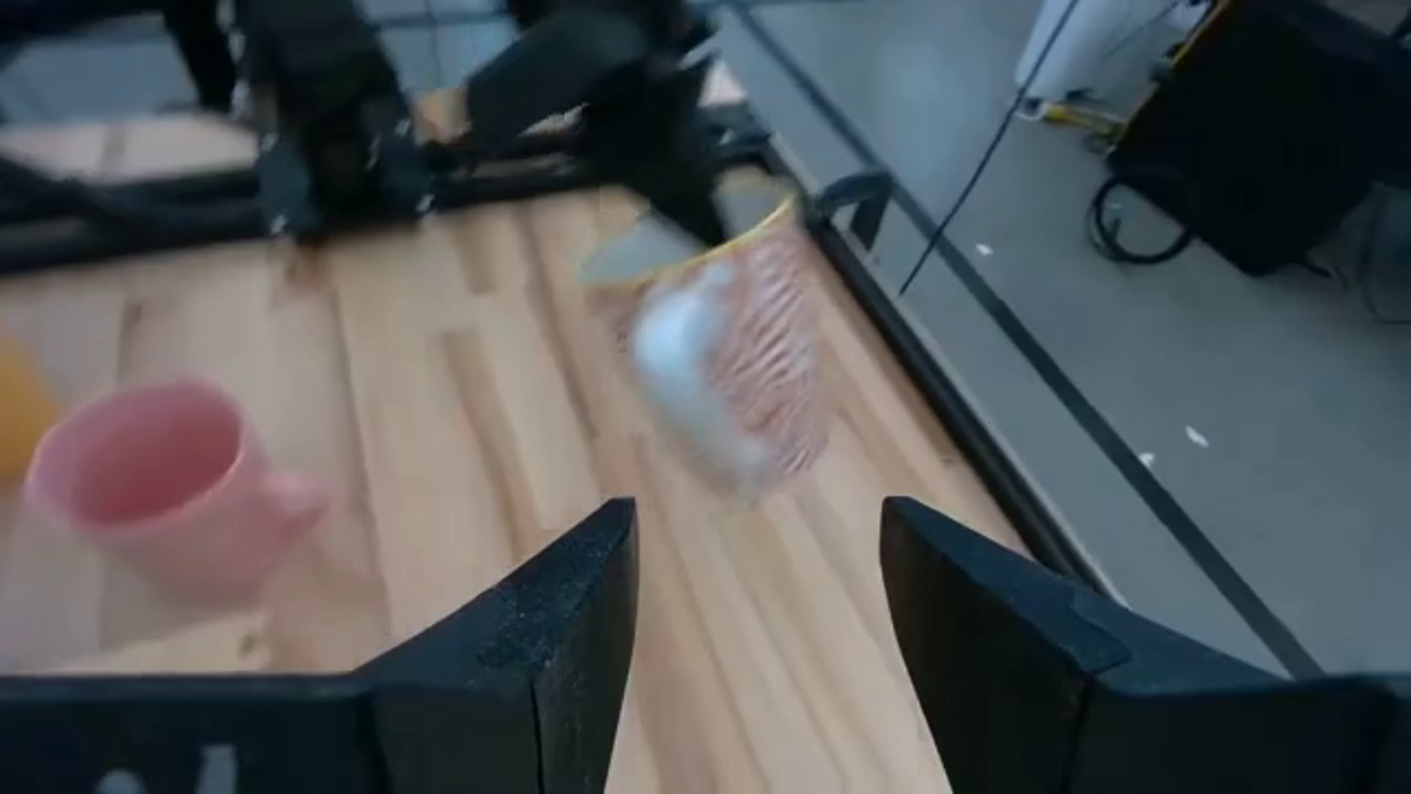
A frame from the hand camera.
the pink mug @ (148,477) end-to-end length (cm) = 11.9
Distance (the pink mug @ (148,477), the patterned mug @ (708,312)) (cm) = 32.7
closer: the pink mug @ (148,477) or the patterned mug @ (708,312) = patterned mug
